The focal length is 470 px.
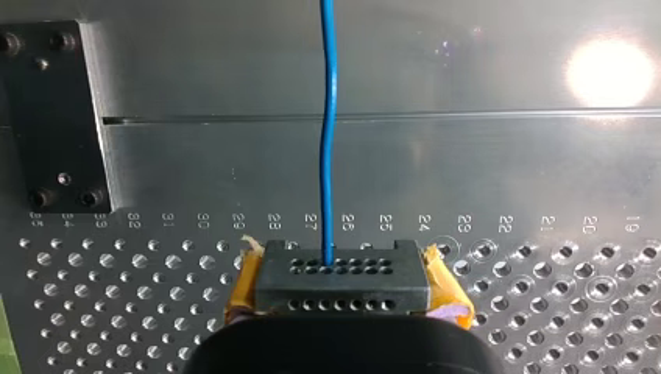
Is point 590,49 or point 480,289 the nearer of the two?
point 590,49

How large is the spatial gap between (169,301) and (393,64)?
7.22 inches

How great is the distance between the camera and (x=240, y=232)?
257 mm

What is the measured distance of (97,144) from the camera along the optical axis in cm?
24.7

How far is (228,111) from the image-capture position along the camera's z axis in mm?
238

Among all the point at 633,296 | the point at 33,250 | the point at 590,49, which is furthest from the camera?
the point at 33,250

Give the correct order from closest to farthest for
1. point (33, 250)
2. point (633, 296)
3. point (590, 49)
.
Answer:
point (590, 49), point (633, 296), point (33, 250)

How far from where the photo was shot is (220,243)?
262 mm

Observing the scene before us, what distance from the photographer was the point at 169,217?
260 mm

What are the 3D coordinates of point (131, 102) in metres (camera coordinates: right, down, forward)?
(-0.104, -0.051, 0.243)

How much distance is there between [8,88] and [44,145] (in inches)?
1.33

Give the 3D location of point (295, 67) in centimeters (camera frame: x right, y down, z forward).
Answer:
(-1.8, -6.4, 22.8)

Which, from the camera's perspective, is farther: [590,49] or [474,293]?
[474,293]

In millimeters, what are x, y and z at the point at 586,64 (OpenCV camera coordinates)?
(114, -61, 212)

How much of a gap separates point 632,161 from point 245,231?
0.640 ft

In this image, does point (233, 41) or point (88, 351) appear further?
point (88, 351)

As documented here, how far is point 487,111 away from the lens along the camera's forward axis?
0.223 meters

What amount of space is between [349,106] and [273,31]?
0.051 metres

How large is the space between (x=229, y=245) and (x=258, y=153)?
0.055 meters

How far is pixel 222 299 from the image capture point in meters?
0.271

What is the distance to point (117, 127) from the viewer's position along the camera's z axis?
0.814 ft

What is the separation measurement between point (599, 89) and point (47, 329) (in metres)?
0.336

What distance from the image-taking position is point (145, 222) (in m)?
0.263
